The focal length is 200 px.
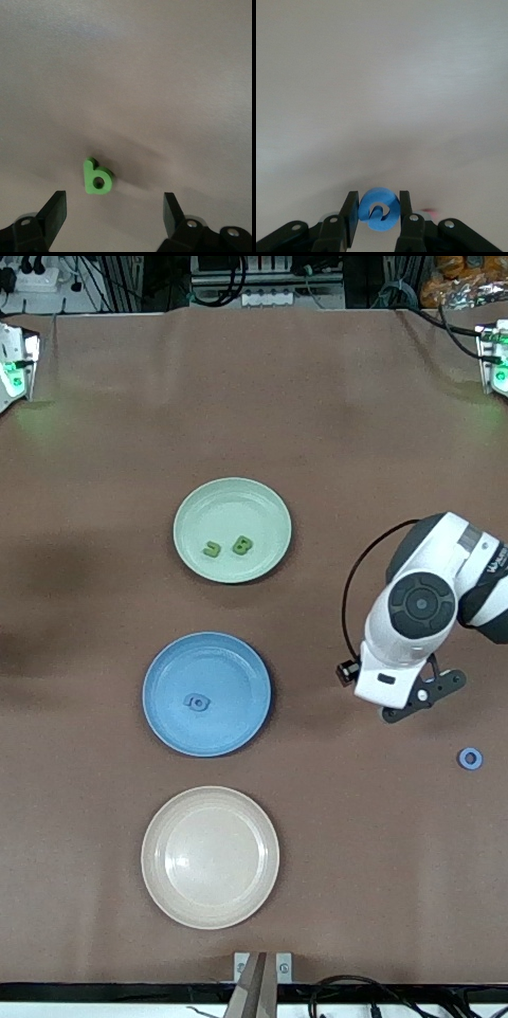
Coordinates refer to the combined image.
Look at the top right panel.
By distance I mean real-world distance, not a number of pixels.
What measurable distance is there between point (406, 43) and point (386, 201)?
176mm

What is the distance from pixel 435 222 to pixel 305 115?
20.6 cm

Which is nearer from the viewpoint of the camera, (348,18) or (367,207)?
(367,207)

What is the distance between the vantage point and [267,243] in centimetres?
9.7

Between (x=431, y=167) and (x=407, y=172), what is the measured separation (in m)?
0.030

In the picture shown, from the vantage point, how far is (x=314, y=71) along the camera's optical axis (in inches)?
9.66

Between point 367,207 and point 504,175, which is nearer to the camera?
point 367,207

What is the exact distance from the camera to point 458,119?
23.8 cm

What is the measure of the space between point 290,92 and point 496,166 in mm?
264

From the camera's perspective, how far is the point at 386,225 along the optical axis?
0.145 meters

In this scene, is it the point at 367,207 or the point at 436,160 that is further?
the point at 436,160

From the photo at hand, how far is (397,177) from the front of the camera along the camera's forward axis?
24.8 centimetres

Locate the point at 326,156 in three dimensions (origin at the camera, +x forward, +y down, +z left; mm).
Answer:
(254, 37, 68)

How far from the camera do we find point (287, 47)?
24.5cm

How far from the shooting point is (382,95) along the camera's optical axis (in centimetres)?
24.0

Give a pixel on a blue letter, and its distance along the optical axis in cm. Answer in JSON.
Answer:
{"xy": [378, 210], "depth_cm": 14.6}

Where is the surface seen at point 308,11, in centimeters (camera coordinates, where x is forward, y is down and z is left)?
(23.9, -13.3, 8.5)

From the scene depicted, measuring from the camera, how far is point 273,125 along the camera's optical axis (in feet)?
0.845
